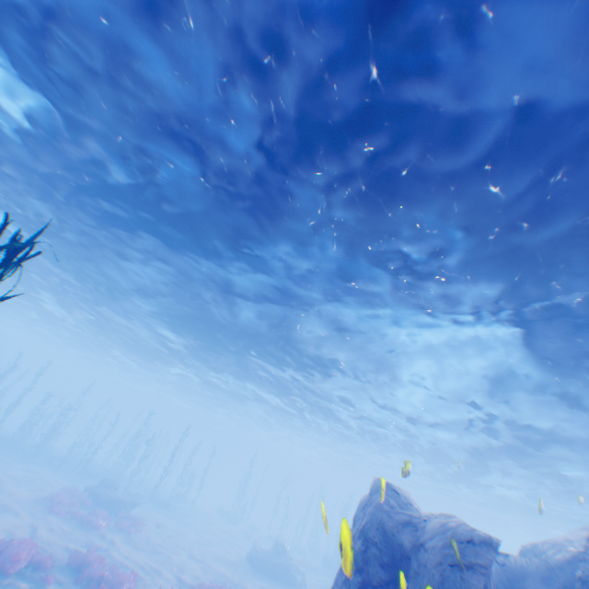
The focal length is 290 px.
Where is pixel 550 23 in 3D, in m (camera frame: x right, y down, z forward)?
(3.97, -4.20, 4.57)

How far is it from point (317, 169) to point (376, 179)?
157cm

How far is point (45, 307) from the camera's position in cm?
3188

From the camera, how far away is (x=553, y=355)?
10.7 metres

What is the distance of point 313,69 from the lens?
20.0 feet

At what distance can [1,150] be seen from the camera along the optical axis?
38.9 ft

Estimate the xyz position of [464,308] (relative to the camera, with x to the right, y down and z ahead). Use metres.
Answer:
(5.95, 0.50, 10.32)

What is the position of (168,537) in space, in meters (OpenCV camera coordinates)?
(-9.47, 18.35, 22.20)

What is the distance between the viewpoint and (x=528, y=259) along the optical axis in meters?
7.96

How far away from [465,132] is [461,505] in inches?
2323

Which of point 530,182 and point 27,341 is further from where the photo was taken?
point 27,341

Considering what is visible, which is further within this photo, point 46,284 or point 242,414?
point 242,414

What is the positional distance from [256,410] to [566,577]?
35279 mm

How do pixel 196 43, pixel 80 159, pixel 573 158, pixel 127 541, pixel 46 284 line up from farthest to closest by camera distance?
1. pixel 46 284
2. pixel 127 541
3. pixel 80 159
4. pixel 196 43
5. pixel 573 158

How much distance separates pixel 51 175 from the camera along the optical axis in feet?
39.6

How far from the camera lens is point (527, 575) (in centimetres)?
763

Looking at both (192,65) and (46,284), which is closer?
(192,65)

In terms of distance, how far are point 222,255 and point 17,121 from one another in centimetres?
817

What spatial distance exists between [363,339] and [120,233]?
12.7m

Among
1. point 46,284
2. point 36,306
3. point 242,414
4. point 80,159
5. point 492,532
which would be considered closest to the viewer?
point 80,159

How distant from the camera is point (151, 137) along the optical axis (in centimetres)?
887

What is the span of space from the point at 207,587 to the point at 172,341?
16.7m

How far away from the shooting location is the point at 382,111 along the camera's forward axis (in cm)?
629
